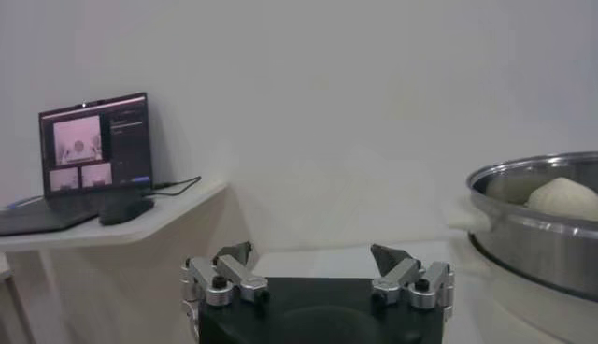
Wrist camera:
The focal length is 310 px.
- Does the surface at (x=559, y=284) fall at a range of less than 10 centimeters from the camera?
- no
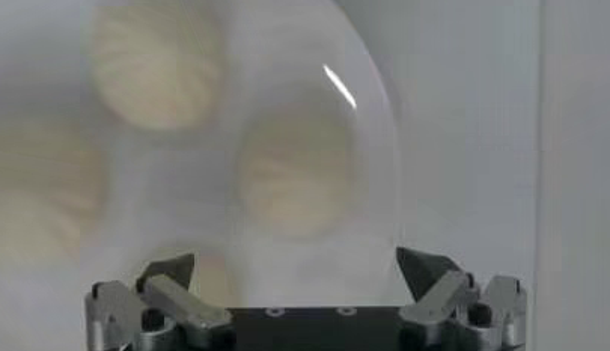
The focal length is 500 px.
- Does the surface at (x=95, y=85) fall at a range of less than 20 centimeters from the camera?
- no
